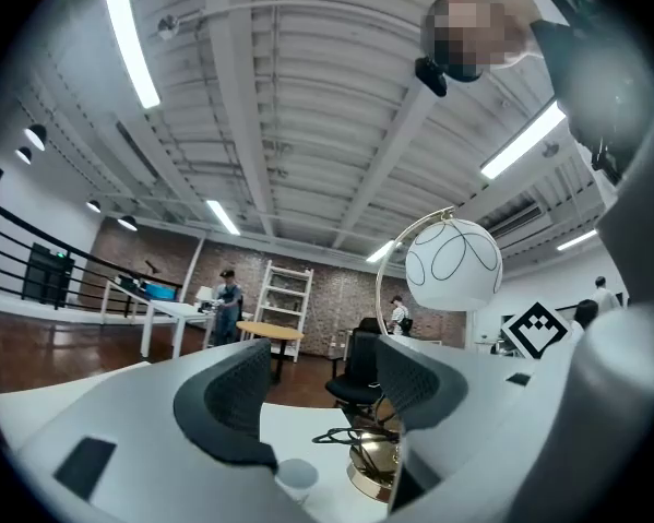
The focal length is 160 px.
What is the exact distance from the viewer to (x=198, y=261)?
376.0 cm

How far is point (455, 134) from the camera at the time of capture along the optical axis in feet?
4.106

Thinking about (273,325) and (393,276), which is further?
(393,276)

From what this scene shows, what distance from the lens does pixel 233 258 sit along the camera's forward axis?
13.174 feet

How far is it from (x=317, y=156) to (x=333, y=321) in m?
3.669

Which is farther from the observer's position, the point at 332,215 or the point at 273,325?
the point at 332,215

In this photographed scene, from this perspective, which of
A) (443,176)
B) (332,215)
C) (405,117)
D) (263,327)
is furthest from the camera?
(332,215)

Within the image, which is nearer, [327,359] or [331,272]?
[327,359]

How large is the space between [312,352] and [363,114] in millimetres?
4575

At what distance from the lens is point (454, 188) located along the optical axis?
1.983 metres

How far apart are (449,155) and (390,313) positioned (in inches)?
159.77

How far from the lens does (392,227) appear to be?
334.7 cm

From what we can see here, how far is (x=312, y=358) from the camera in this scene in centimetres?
360.7

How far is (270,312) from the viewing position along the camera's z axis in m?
3.859

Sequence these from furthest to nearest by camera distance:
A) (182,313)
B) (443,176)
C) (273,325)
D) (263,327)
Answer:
(273,325) > (263,327) > (443,176) > (182,313)

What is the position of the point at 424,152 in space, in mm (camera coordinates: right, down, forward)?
(1186, -1311, 1595)

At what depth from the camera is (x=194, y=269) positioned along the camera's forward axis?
3688mm

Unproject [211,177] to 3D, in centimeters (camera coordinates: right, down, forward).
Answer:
(-214.8, -155.2, 245.2)

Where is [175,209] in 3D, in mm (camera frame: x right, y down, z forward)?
(-4040, -1365, 3297)

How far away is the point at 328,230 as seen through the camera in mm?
3888

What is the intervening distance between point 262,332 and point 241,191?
257.9 cm

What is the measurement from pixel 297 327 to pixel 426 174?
158.65 inches

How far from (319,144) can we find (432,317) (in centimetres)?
563.6
